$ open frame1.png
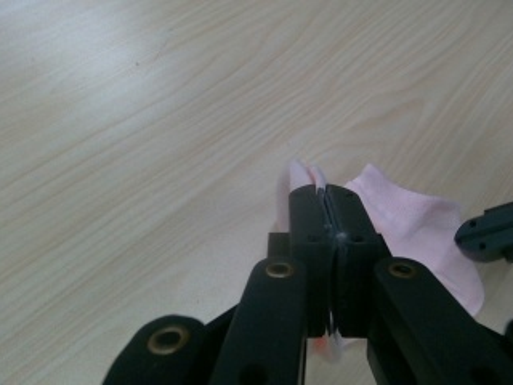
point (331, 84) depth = 26cm
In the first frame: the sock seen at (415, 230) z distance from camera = 20cm
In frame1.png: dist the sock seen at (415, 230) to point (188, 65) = 20cm
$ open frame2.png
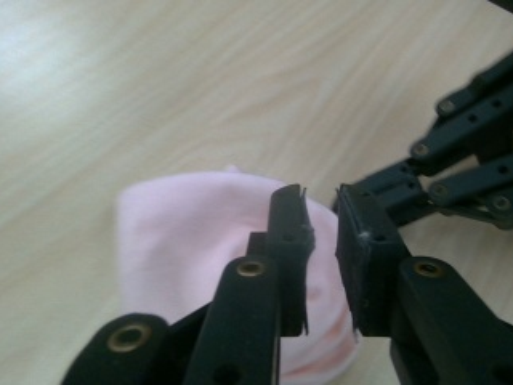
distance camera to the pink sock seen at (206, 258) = 14cm
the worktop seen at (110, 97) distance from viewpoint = 20cm
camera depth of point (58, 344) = 14cm
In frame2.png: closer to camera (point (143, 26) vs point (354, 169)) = Point (354, 169)
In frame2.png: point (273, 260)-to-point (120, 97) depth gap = 13cm
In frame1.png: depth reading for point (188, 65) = 27cm
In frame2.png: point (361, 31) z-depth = 26cm
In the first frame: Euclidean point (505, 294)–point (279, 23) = 26cm
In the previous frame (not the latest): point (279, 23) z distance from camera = 29cm
